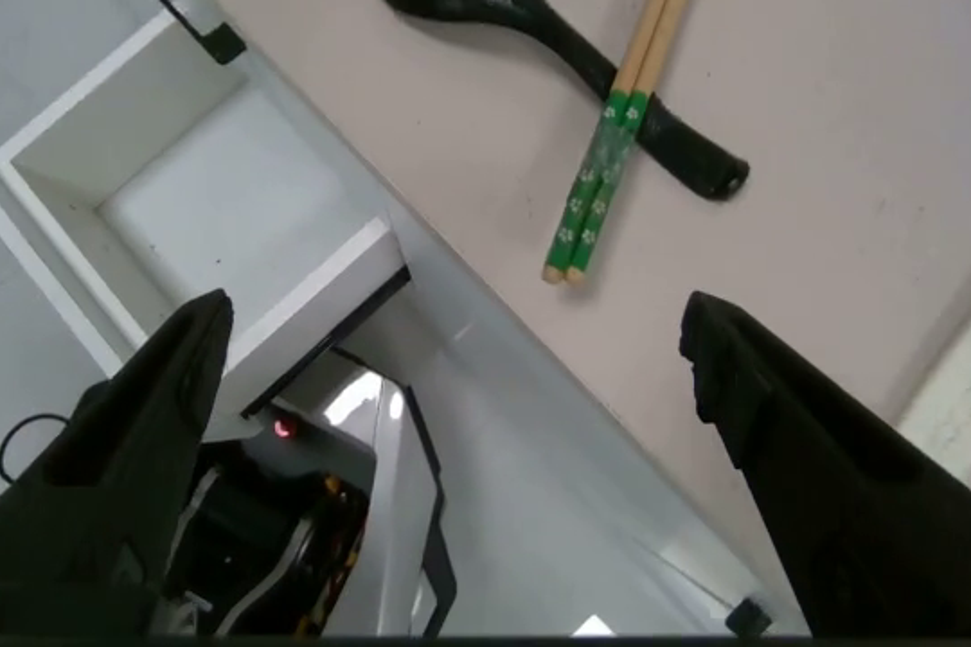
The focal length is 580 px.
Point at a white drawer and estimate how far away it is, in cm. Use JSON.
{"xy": [177, 189], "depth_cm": 68.5}
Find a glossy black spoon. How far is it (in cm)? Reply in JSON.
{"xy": [707, 169], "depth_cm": 21.5}
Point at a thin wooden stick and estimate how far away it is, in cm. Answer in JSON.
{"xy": [585, 187], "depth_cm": 19.7}
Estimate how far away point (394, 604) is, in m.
0.706
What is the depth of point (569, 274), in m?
0.192
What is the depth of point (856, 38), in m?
0.231
